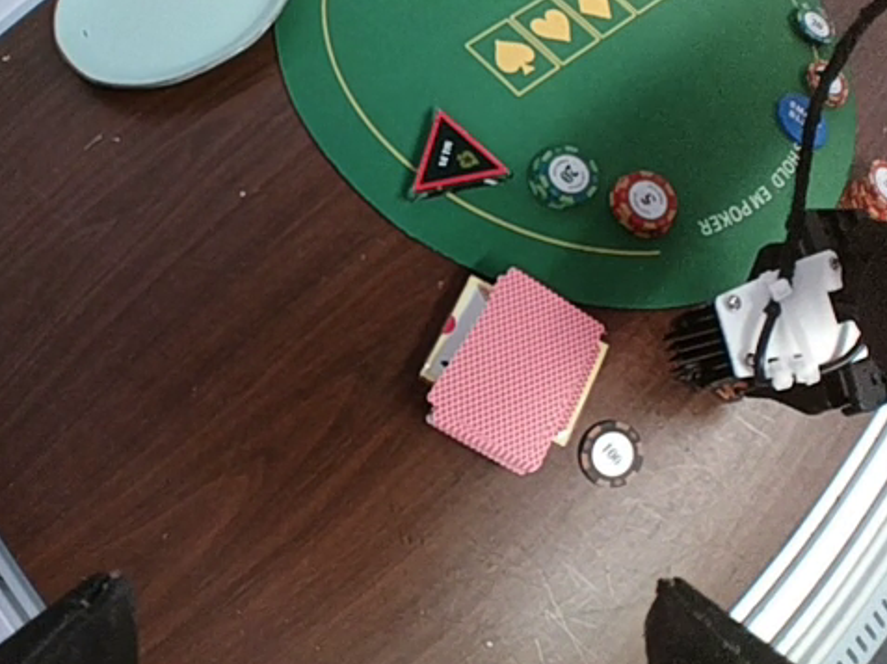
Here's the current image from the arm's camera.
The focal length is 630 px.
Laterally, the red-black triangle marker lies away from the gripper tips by 0.044 m to the right.
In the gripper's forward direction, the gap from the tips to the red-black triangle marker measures 0.322 m.
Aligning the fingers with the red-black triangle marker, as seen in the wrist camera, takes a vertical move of 0.005 m up.
